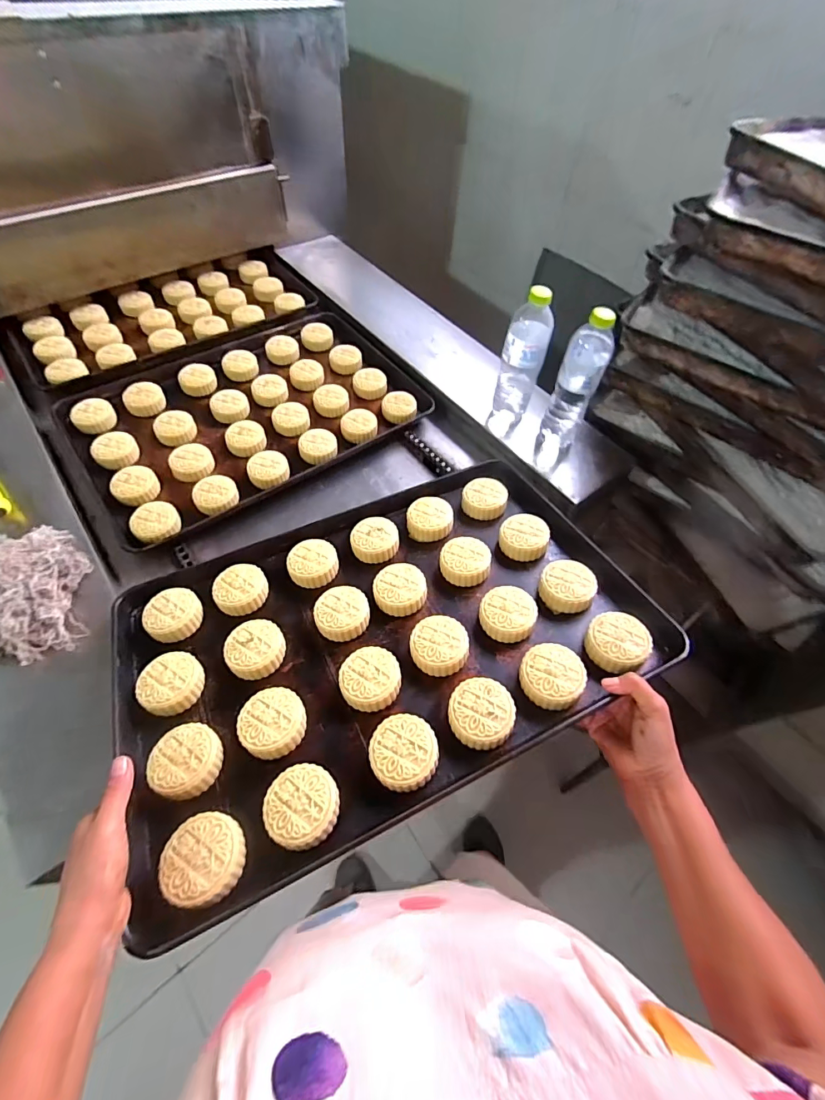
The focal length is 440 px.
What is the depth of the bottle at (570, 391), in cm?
72.4
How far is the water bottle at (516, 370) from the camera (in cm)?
74.7
